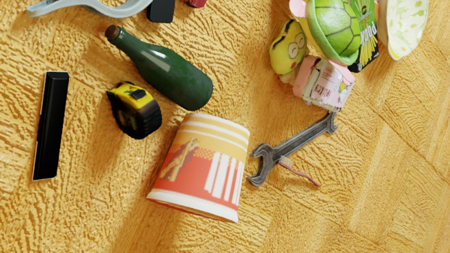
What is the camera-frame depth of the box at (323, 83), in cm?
108.9
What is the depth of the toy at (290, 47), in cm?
103.0
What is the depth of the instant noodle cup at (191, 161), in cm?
84.9
